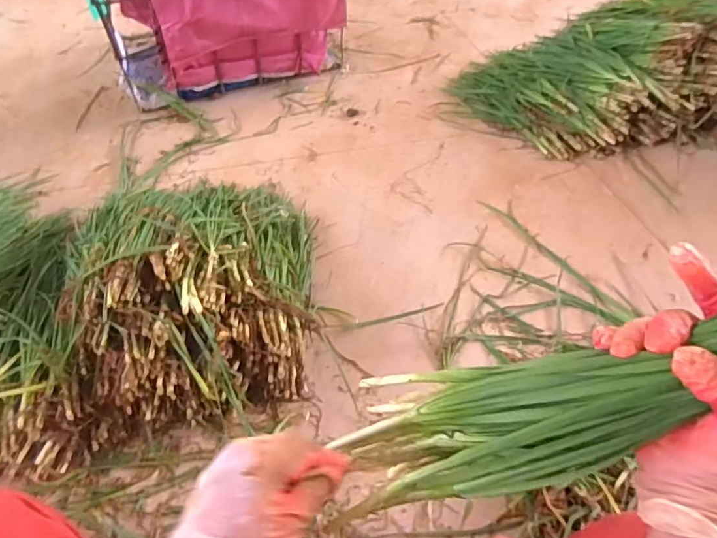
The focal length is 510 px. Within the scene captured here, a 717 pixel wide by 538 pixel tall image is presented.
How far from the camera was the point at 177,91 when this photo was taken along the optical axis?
1.55m

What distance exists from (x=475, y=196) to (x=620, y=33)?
768mm

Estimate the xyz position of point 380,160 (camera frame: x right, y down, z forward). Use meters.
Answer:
(0.058, -0.308, 1.416)

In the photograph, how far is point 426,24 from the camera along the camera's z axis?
2016 mm

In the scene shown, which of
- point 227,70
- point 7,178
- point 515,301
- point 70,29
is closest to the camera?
point 515,301

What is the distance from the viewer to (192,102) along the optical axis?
1597mm

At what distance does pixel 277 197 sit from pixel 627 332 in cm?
102.2

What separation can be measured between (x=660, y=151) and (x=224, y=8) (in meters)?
1.30

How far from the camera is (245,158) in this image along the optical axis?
1438 mm

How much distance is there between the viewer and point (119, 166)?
1.38m

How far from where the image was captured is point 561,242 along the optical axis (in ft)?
4.01

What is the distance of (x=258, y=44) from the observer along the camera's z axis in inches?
61.86

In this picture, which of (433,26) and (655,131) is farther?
(433,26)

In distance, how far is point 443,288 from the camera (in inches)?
44.66

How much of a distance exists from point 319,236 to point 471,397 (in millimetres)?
842

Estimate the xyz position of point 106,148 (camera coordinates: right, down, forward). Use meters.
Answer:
(-0.762, -0.366, 1.447)

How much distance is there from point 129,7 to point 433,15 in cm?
122.5

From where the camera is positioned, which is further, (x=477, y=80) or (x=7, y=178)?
(x=477, y=80)

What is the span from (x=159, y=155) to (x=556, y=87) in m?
1.20

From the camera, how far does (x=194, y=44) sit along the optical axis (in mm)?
1458

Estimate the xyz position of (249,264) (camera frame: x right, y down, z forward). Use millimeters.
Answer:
(-213, -13, 966)

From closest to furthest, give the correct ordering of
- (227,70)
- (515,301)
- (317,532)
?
(317,532)
(515,301)
(227,70)

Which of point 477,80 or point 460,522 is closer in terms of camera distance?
point 460,522
